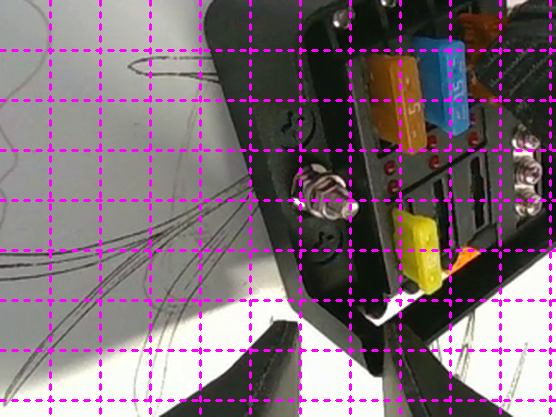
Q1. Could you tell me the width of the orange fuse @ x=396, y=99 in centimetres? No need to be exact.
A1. Roughly 1 cm.

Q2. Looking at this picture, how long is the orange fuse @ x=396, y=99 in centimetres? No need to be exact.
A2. Roughly 2 cm.

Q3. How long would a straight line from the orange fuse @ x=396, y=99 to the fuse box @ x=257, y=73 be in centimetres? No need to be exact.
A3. Roughly 3 cm.

